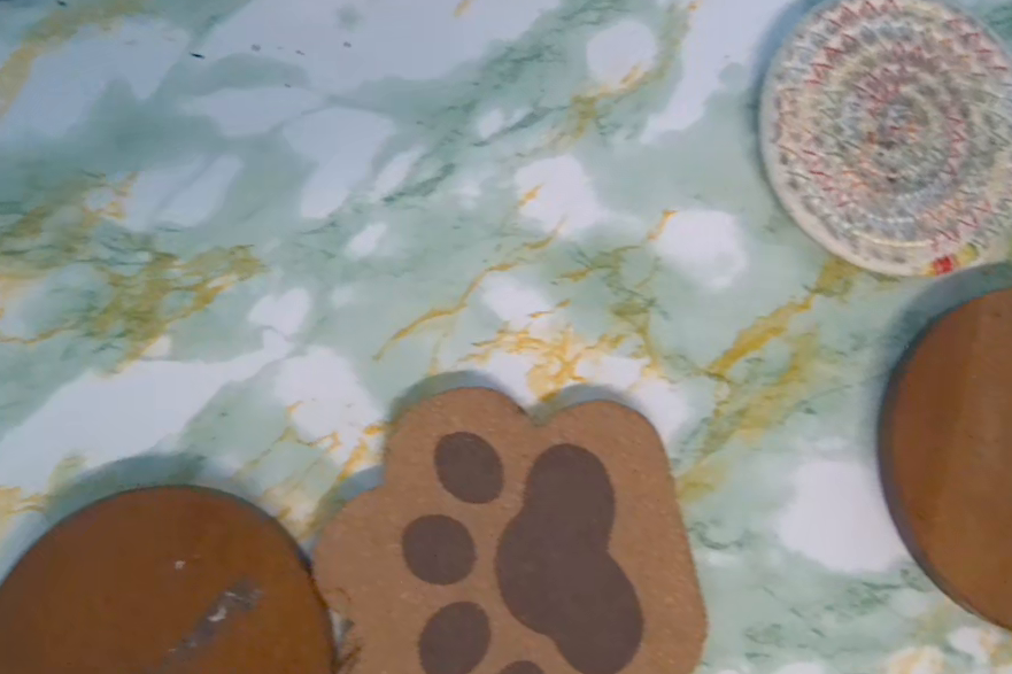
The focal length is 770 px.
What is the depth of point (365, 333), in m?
0.269
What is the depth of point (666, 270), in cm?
27.8
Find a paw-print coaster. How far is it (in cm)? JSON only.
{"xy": [511, 582], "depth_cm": 25.3}
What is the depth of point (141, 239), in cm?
27.2
